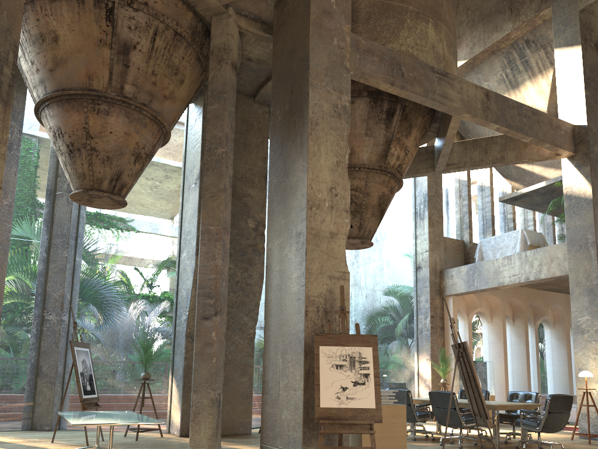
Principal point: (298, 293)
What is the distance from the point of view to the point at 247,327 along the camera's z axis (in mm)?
9626

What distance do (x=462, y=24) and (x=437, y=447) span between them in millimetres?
11373

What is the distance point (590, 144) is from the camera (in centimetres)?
1034

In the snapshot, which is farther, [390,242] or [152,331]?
[390,242]

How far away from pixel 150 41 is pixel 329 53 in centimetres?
262

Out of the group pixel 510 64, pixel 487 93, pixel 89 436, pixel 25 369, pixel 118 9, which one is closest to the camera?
pixel 118 9

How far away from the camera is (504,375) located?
569 inches

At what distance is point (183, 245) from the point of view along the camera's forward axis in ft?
32.0

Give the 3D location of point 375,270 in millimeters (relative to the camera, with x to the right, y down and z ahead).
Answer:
(8635, -2583, 57706)

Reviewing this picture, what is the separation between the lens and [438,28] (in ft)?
30.0

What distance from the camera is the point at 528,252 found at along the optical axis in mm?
11774

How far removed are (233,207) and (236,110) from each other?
1920 mm

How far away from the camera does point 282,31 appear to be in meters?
7.18

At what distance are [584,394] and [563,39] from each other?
752cm

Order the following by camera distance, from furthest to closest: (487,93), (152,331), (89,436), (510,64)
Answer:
(152,331)
(510,64)
(487,93)
(89,436)

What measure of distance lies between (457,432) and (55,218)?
9100 mm

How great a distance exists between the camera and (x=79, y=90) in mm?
7063

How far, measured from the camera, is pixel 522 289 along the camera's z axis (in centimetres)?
1531

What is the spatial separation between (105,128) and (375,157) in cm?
466

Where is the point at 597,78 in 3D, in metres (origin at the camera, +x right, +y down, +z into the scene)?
(6.29, -4.53, 10.81)

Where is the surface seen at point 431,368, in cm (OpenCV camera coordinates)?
(350, 197, 1357)

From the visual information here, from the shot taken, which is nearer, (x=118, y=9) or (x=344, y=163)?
(x=344, y=163)

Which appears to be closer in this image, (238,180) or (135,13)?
(135,13)
